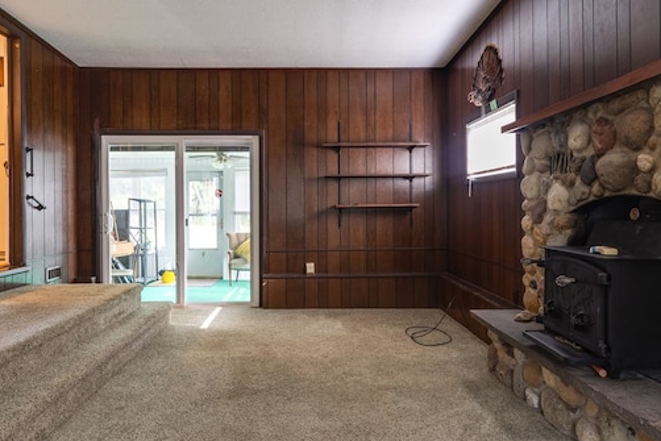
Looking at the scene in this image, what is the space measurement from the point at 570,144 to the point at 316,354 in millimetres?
2188

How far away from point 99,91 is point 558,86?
437cm

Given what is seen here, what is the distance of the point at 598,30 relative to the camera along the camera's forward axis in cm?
222

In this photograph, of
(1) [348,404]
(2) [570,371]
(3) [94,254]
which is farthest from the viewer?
(3) [94,254]

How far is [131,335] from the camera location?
309 centimetres

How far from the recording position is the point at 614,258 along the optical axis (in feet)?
5.78

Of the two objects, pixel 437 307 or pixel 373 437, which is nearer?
pixel 373 437

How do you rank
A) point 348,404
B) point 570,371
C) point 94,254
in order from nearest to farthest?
point 570,371 < point 348,404 < point 94,254

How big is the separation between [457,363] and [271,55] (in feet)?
10.7

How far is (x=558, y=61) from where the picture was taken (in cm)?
257

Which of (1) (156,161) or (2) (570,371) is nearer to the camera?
(2) (570,371)

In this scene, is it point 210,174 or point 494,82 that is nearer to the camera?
point 494,82

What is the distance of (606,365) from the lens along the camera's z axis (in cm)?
181

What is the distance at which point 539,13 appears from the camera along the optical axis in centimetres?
274

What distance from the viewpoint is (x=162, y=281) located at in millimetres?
5132

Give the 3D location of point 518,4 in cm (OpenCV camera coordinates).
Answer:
(132, -153, 300)

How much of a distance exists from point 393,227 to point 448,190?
0.72 m

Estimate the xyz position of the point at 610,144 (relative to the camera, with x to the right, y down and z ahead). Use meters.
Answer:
(1.28, -0.35, 1.98)

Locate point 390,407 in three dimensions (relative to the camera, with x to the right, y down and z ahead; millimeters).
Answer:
(329, 1040, 2395)

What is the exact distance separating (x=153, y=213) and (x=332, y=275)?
7.26 ft

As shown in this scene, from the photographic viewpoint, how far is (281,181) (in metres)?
4.61

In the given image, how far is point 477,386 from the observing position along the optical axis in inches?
106

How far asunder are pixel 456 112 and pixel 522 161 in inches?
59.0
